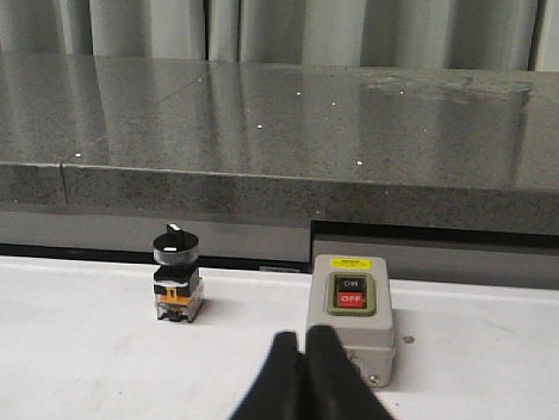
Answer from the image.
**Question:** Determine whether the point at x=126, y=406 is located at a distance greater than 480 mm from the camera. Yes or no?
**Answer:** No.

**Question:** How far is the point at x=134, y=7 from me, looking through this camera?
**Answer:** It's about 1114 mm away.

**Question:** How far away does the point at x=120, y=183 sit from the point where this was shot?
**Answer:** 520 mm or so.

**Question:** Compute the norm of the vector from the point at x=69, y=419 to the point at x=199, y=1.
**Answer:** About 856 mm, straight-line.

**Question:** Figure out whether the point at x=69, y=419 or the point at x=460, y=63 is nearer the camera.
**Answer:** That's the point at x=69, y=419.

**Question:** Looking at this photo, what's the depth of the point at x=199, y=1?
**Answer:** 1064 mm or so.

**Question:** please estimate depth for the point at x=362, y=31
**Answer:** About 1061 mm.

